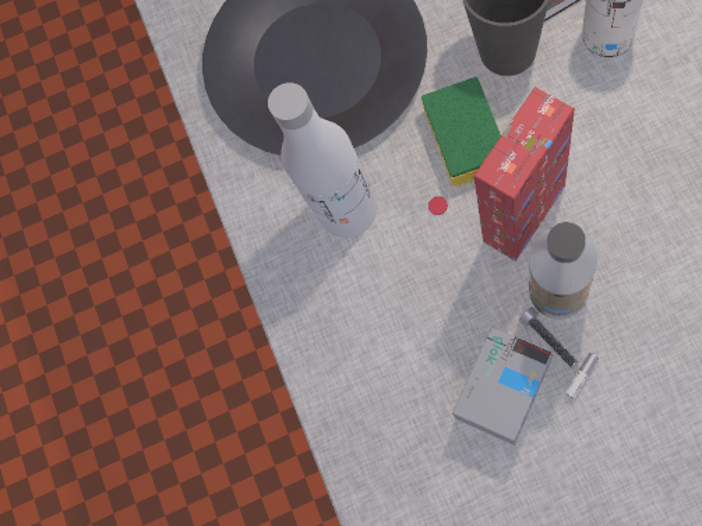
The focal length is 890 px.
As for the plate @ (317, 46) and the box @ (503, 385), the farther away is the plate.
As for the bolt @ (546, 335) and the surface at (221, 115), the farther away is the surface at (221, 115).
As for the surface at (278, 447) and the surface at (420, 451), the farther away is the surface at (278, 447).
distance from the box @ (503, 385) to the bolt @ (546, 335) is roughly 7.1cm
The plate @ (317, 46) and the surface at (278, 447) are 86.4cm apart.
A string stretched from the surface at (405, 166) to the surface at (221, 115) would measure 19.4cm.
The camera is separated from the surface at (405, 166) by 88.7cm.
